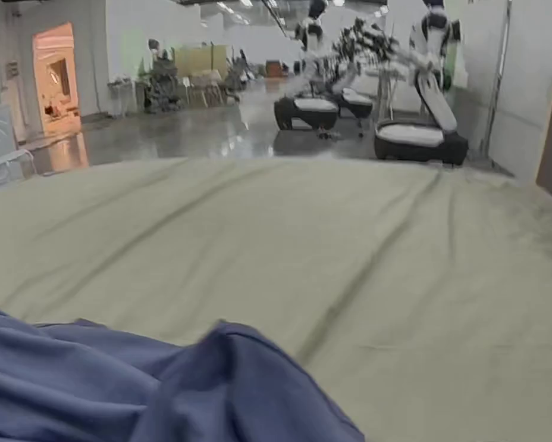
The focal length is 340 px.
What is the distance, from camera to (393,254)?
1.580ft

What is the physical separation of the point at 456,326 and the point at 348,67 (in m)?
5.109

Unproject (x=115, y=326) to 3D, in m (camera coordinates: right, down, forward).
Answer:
(-0.190, 0.111, 0.354)

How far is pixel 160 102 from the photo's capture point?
6.449 m

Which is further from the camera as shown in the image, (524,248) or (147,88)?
(147,88)

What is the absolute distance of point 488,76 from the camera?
9.278 ft

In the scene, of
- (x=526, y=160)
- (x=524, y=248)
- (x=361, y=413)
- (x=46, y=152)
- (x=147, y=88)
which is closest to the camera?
(x=361, y=413)

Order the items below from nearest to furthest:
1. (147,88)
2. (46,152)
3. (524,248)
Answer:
(524,248), (46,152), (147,88)

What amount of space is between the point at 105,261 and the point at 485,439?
540 mm

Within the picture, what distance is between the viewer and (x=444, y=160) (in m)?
2.300

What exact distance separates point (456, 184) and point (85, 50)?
310.35 inches

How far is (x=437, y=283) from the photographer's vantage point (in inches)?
16.17

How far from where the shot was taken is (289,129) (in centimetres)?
393.9

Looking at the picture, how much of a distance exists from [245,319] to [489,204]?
65.3 cm

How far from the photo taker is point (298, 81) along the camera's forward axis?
3.783 metres

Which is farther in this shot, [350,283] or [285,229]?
[285,229]

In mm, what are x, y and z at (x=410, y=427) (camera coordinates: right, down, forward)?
(110, 167, 226)

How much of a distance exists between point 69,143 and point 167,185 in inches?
211.46

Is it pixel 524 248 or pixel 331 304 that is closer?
pixel 331 304

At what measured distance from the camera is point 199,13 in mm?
7115

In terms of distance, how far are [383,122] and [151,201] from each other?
235.5cm

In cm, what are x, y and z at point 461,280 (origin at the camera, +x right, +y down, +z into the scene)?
(25.7, 7.4, 41.7)

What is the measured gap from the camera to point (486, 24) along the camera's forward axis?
2.764 m
